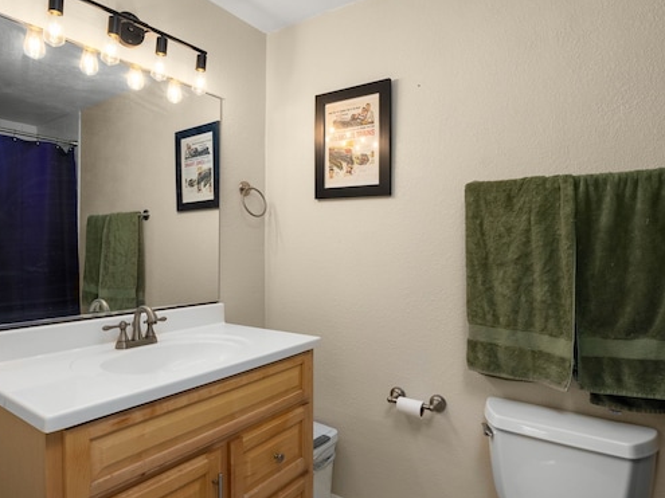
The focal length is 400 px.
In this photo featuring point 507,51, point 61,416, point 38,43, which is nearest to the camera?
point 61,416

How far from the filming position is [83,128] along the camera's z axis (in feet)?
4.57

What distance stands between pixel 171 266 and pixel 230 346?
45 centimetres

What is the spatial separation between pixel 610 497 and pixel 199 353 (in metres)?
1.38

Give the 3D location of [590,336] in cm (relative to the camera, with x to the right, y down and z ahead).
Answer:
(82, 28, 129)

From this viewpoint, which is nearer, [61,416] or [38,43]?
[61,416]

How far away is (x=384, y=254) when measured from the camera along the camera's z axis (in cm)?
175

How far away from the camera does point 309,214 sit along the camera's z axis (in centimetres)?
196

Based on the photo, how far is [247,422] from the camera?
1219mm

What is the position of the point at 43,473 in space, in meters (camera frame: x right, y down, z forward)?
(-0.58, 0.45, 0.80)

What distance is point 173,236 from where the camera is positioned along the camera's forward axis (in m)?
1.68

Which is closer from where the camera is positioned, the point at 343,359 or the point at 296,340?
the point at 296,340

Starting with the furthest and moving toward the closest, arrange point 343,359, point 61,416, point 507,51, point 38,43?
point 343,359
point 507,51
point 38,43
point 61,416

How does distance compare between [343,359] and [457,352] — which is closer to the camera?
[457,352]

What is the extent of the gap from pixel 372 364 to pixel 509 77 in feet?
4.18

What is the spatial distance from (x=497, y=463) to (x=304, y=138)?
1.56 meters

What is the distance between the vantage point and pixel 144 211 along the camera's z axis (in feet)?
5.15

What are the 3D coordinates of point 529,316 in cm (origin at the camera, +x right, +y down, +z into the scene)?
(68, 23, 139)

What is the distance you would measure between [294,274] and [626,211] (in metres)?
1.35

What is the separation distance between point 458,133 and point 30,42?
4.90ft

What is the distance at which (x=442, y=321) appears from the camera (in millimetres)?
1616

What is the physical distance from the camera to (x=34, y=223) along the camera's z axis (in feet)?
4.15

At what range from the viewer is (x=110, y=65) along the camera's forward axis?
1.45 m
